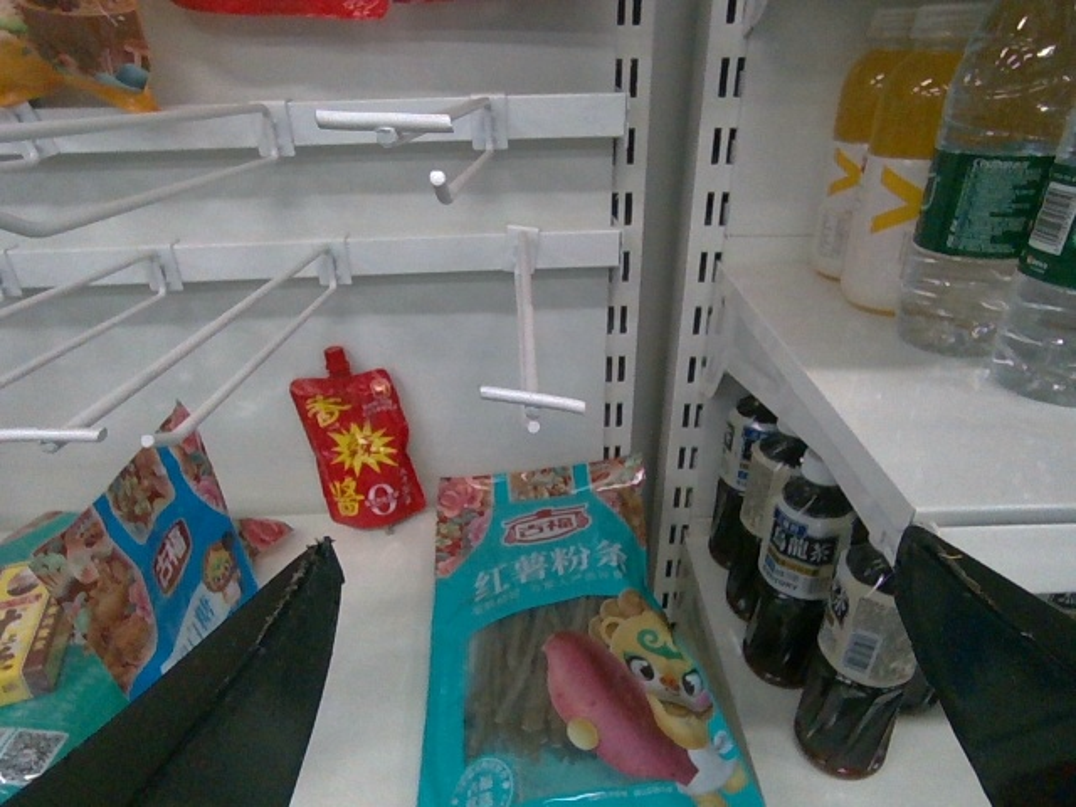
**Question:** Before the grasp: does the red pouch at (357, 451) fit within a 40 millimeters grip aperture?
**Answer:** no

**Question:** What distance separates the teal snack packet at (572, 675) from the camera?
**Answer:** I'd estimate 437 millimeters.

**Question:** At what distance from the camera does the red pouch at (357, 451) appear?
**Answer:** The depth is 615 millimeters.

